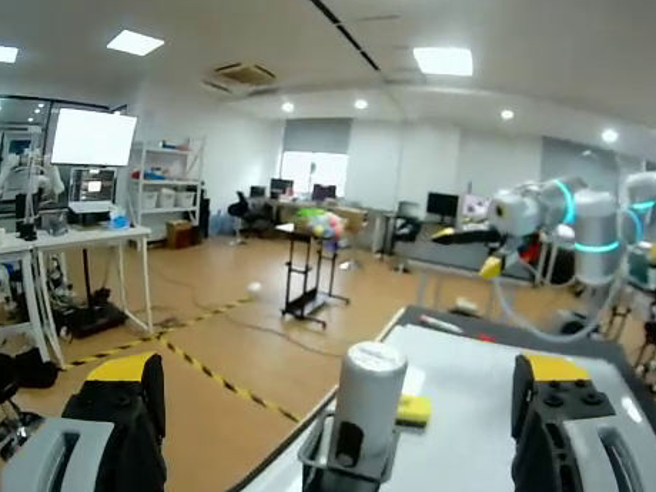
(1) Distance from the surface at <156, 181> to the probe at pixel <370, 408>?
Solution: Looks like 461.6 centimetres.
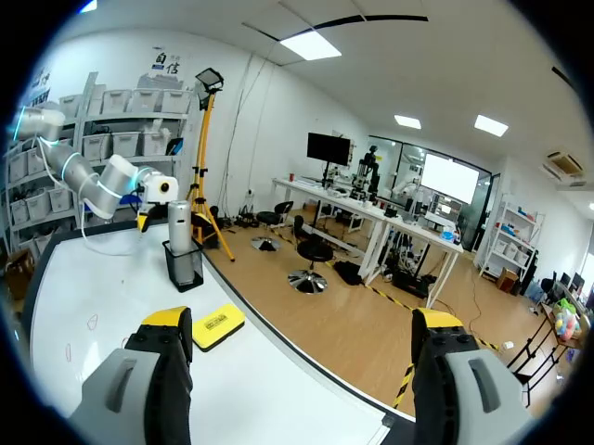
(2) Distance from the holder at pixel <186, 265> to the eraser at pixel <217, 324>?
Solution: Looks like 14.7 centimetres.
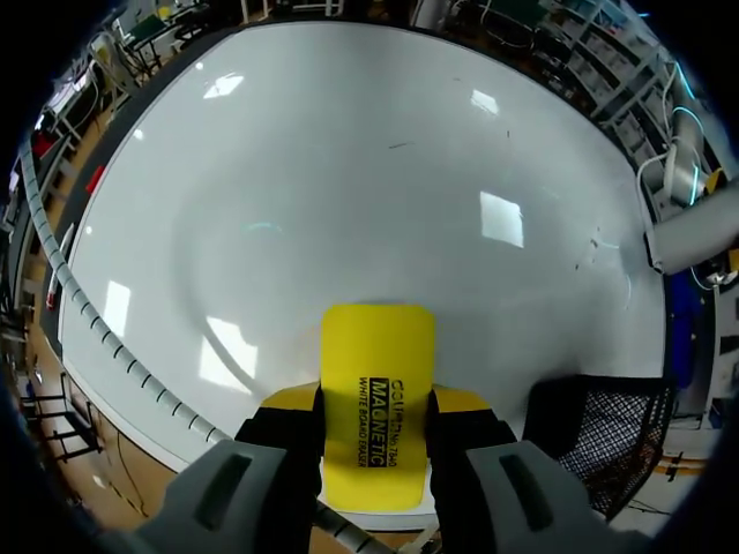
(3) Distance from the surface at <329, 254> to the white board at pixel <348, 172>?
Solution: Looks like 5.9 centimetres.
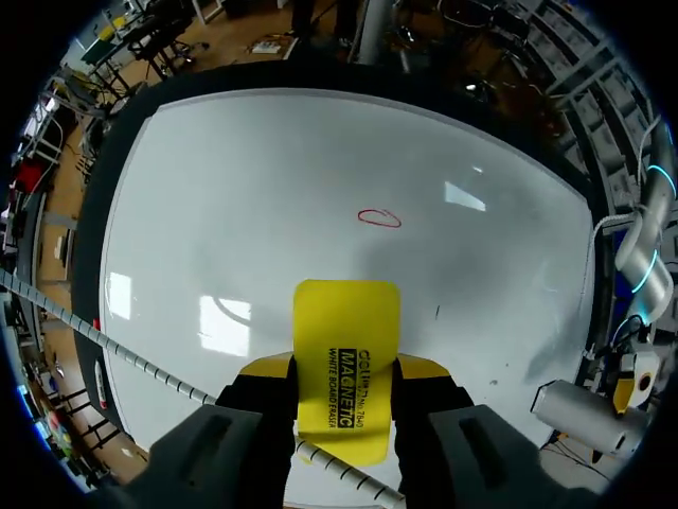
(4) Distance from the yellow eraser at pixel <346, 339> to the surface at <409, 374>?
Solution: Looks like 3.1 centimetres.
